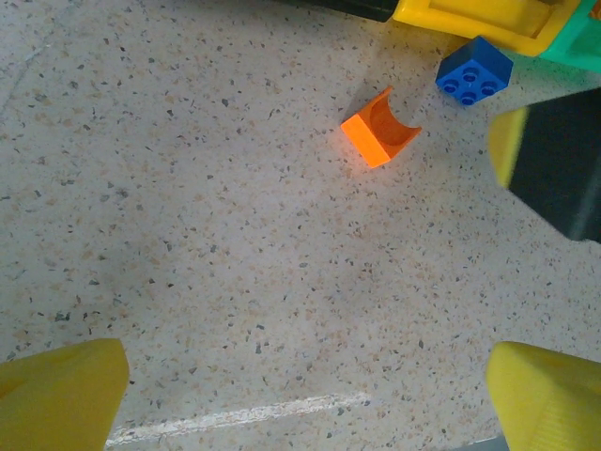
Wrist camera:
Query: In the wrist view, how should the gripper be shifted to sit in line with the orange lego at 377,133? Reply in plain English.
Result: Adjust 3.8 cm right and 2.7 cm up.
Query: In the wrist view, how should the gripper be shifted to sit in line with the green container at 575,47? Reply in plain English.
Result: Adjust 17.7 cm right and 6.9 cm up.
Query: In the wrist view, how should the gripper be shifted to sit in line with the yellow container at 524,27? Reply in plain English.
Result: Adjust 13.3 cm right and 8.0 cm up.
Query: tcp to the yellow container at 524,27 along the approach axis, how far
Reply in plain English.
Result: Around 18.8 cm forward.
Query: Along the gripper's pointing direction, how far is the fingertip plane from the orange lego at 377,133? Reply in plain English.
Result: 13.3 cm more.
